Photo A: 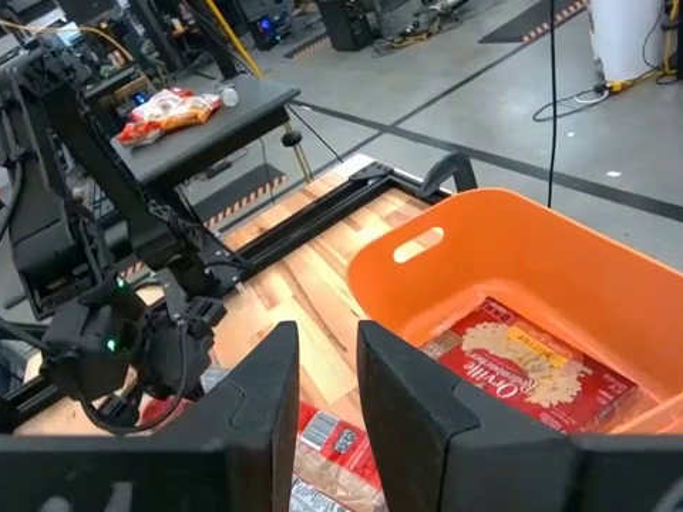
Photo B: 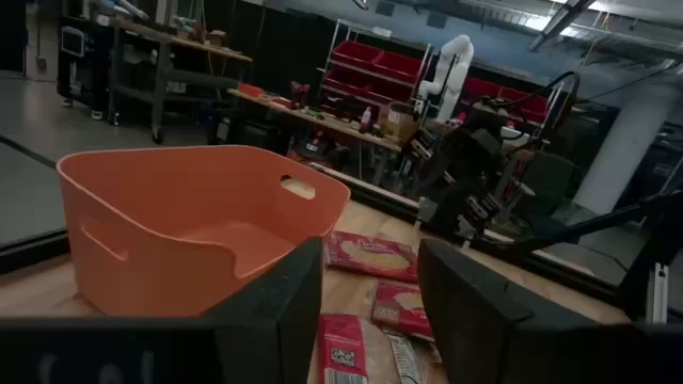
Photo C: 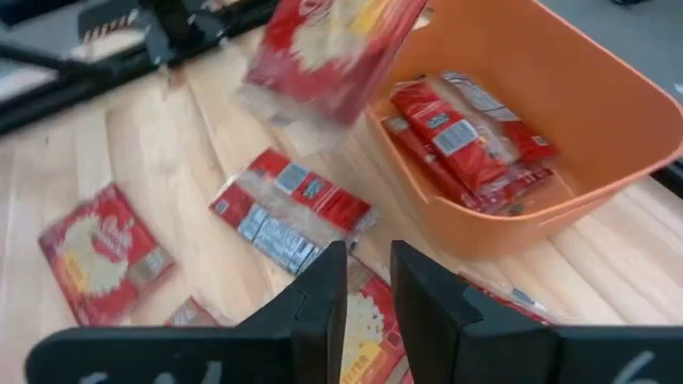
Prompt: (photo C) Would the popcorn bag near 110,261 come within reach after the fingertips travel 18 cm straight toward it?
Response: No

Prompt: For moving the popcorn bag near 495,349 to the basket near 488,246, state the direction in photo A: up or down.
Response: up

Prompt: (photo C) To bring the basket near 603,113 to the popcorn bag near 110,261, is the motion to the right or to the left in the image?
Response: left

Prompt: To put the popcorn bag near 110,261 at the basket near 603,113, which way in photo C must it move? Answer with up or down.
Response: up

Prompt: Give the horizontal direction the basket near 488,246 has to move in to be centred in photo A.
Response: left

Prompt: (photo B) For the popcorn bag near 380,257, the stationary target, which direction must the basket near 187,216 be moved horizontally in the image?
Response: right

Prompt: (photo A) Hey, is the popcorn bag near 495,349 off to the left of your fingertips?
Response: No

